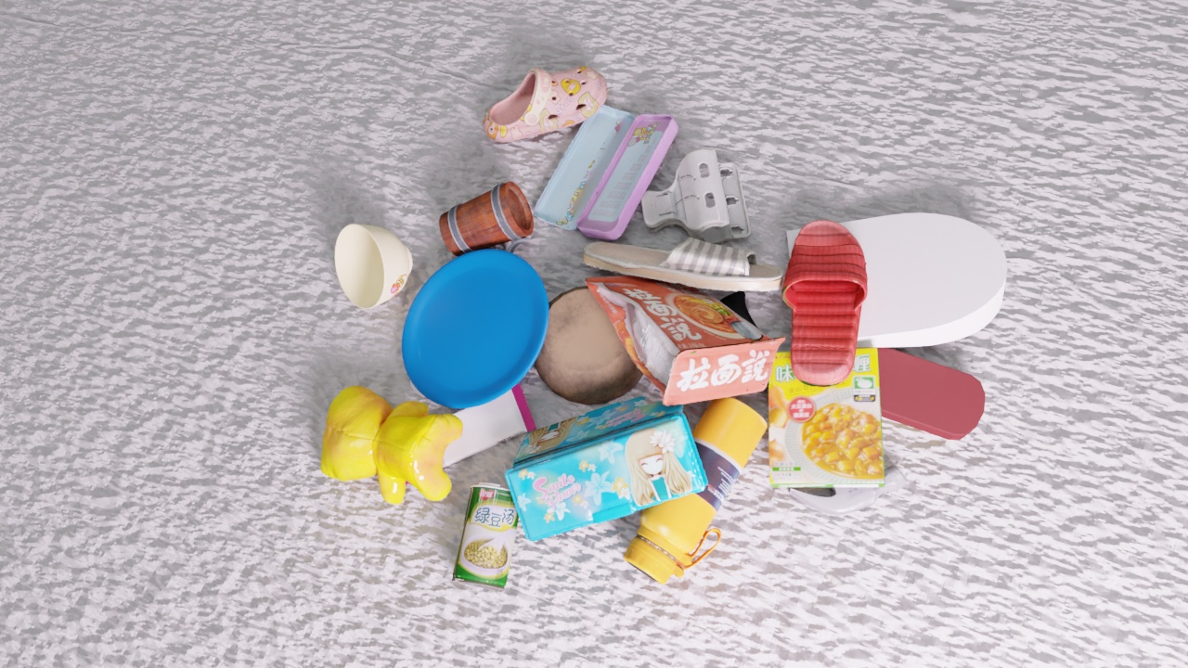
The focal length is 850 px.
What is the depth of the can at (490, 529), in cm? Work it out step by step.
Edges: (499, 485), (479, 584)
Physical span across the line of sight ≈ 12.4 cm
Apparent span = √((499 - 479)² + (584 - 485)²) = 101 px
Distance = focal length × physical span / apparent span = 850 × 12.4 / 101 = 104.4 cm
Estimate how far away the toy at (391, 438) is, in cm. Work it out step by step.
Edges: (321, 447), (451, 481)
Physical span across the line of sight ≈ 17.0 cm
Apparent span = √((451 - 321)² + (481 - 447)²) = 134 px
Distance = focal length × physical span / apparent span = 850 × 17.0 / 134 = 107.8 cm
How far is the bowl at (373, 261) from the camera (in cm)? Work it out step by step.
Edges: (368, 225), (368, 308)
Physical span across the line of sight ≈ 11.8 cm
Apparent span = 308 - 225 = 83 px
Distance = focal length × physical span / apparent span = 850 × 11.8 / 83 = 120.8 cm
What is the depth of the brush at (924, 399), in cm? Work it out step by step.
Edges: (879, 377), (983, 412)
Physical span across the line of sight ≈ 13.7 cm
Apparent span = √((983 - 879)² + (412 - 377)²) = 110 px
Distance = focal length × physical span / apparent span = 850 × 13.7 / 110 = 105.9 cm
